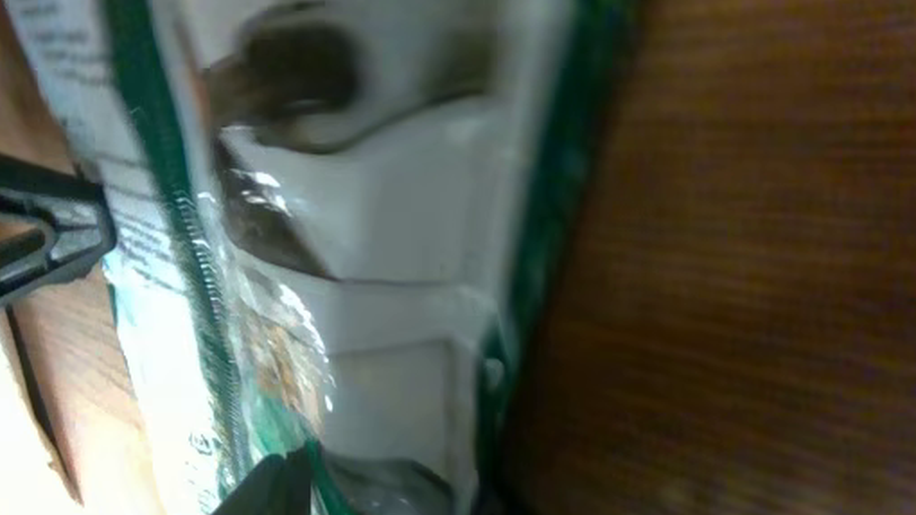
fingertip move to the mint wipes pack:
Left by 6 mm, up by 59 mm, forward by 10 mm
